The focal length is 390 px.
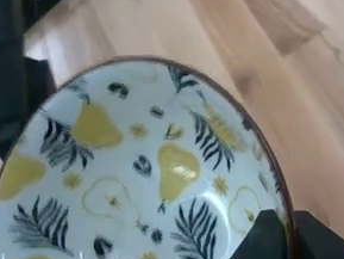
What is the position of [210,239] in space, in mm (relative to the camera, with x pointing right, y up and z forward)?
(14, -41, 141)

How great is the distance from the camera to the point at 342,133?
0.772 feet

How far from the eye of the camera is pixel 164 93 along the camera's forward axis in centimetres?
14.2

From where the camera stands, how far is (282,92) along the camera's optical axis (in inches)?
10.84

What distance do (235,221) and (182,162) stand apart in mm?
30

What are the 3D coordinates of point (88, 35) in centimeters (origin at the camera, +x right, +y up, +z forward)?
(-8.7, 10.1, 45.4)

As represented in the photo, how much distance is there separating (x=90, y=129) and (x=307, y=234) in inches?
3.98

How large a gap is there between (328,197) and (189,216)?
4.68 inches

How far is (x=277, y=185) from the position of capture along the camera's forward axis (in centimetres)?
9.9

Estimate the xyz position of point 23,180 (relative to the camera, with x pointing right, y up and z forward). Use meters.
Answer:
(-0.056, -0.020, 0.163)

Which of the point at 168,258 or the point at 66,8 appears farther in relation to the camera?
the point at 66,8

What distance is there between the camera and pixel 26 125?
160 millimetres

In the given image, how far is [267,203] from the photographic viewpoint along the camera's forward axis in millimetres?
120

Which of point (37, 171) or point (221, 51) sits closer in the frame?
point (37, 171)

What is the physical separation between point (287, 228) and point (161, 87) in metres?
0.07

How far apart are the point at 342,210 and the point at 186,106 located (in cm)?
13.6

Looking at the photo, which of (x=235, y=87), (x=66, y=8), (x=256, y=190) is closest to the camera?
(x=256, y=190)

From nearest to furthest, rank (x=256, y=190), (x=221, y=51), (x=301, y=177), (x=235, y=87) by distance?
(x=256, y=190) < (x=301, y=177) < (x=235, y=87) < (x=221, y=51)

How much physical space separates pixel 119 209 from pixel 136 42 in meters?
0.27

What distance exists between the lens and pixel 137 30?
1.333 ft

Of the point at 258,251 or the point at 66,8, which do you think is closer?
the point at 258,251

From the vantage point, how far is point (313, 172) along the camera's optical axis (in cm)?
23.7

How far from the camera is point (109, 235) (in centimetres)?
16.0
